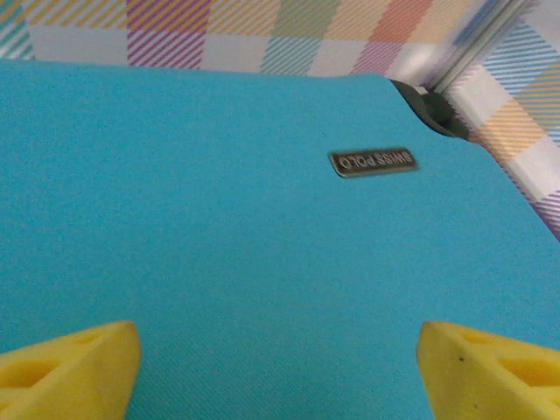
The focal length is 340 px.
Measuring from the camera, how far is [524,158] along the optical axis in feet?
2.026

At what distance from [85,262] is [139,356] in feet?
0.129

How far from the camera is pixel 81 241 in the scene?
0.117 metres

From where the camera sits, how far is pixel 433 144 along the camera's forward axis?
20.7 cm

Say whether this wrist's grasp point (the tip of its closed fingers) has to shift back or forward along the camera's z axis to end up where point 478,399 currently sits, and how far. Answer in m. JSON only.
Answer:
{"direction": "back", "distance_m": 0.025}

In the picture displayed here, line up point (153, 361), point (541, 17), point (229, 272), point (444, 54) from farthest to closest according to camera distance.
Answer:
point (444, 54) > point (541, 17) > point (229, 272) > point (153, 361)

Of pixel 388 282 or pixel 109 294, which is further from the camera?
pixel 388 282

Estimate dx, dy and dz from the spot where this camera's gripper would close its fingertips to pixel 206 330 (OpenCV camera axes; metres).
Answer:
(-0.024, 0.005, 0.022)

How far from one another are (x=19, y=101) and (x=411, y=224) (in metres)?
0.181

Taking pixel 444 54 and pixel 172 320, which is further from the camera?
pixel 444 54

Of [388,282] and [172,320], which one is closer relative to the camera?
[172,320]

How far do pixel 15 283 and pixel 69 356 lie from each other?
0.052 m

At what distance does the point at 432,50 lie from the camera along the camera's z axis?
24.27 inches

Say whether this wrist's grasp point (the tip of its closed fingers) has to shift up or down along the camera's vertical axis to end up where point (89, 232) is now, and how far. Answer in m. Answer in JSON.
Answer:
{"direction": "up", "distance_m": 0.028}

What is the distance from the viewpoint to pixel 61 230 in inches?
4.63

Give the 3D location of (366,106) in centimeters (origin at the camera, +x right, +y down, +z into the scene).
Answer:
(5.6, -6.4, 20.9)

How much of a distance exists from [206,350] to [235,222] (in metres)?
0.050

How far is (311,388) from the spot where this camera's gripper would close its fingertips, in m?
0.036

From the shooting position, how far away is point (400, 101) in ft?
0.731

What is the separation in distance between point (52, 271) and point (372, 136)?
0.542 feet

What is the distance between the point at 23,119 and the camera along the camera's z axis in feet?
0.442

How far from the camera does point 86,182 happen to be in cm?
12.9

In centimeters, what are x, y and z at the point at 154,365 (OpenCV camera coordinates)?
(-3.7, 4.7, 10.5)

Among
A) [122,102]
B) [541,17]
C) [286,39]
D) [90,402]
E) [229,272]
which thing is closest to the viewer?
[90,402]

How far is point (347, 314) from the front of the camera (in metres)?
0.134

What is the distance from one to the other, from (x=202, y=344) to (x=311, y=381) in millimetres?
39

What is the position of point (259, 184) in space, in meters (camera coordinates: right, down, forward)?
(-0.007, -0.012, 0.154)
